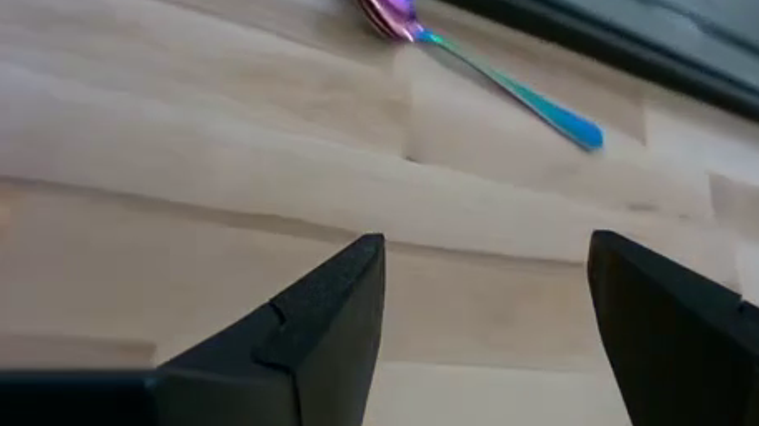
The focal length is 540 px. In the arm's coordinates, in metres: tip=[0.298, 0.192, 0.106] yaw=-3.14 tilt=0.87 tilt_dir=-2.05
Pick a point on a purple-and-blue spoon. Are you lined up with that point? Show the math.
Purple-and-blue spoon: pixel (461, 54)
Going straight down, the gripper lands at: (318, 316)
Gap right in the image ≈ 0.063 m
Gap up in the image ≈ 0.138 m
Image right, in the arm's axes = (cos(yaw), sin(yaw)) = (cos(-3.14), sin(-3.14)) = (-1.000, -0.002)
Image up, in the arm's axes = (-sin(yaw), cos(yaw)) = (0.002, -1.000)
Move = gap right × image right + gap up × image up = 0.063 × (-1.000, -0.002) + 0.138 × (0.002, -1.000) = (-0.063, -0.138) m
Target = tip + move = (0.298, 0.192) + (-0.063, -0.138) = (0.235, 0.054) m
Distance to move = √((-0.063)² + (-0.138)²) = 0.152 m
Lined up (within 0.02 m)? 0.152 ≥ 0.02, so no
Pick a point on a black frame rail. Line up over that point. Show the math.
Black frame rail: pixel (558, 22)
Going straight down, the gripper lands at: (318, 316)
Gap right in the image ≈ 0.121 m
Gap up in the image ≈ 0.170 m
Image right, in the arm's axes = (cos(yaw), sin(yaw)) = (cos(-3.14), sin(-3.14)) = (-1.000, -0.002)
Image up, in the arm's axes = (-sin(yaw), cos(yaw)) = (0.002, -1.000)
Move = gap right × image right + gap up × image up = 0.121 × (-1.000, -0.002) + 0.170 × (0.002, -1.000) = (-0.121, -0.170) m
Target = tip + move = (0.298, 0.192) + (-0.121, -0.170) = (0.177, 0.022) m
Distance to move = √((-0.121)² + (-0.170)²) = 0.209 m
Lined up already (within 0.02 m)? 0.209 ≥ 0.02, so no
